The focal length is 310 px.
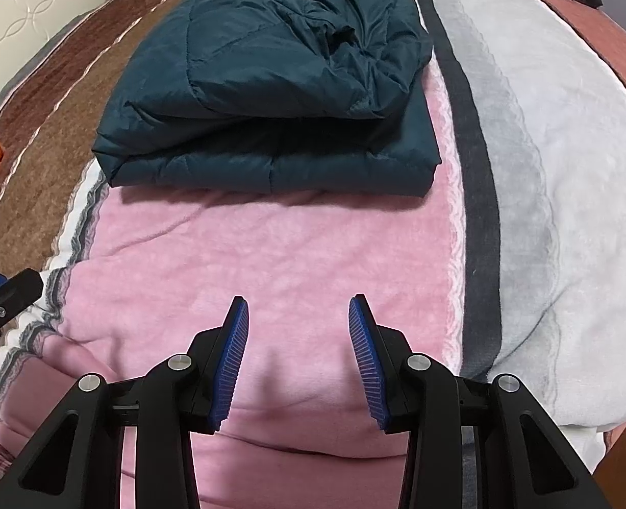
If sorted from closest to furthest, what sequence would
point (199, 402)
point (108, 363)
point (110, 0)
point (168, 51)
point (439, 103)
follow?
point (199, 402)
point (168, 51)
point (108, 363)
point (439, 103)
point (110, 0)

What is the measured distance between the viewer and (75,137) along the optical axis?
0.303 metres

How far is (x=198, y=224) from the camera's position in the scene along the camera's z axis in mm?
215

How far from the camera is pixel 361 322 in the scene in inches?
3.96

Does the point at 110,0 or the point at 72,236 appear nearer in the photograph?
the point at 72,236

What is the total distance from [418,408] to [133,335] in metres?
0.196

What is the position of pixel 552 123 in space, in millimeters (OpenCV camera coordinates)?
(216, -110, 196)

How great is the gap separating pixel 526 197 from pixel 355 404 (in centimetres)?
17.6

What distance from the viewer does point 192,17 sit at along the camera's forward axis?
0.514ft

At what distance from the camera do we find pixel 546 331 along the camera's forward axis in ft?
0.473

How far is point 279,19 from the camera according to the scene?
0.507 ft

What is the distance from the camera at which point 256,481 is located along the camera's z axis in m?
0.163

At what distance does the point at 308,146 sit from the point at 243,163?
4.4 centimetres

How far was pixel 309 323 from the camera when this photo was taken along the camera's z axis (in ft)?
0.591

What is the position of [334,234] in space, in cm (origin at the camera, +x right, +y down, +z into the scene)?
(1.4, -1.3, 19.8)

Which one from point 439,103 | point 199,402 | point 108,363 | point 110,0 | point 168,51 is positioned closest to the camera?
point 199,402

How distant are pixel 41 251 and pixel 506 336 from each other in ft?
1.360

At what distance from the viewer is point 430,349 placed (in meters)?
0.171

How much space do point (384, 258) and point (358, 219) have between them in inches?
1.21

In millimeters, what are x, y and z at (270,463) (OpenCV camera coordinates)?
(-26, 138, 169)

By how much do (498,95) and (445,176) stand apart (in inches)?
4.64

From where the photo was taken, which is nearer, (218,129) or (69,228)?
(218,129)

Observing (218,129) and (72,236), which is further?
(72,236)
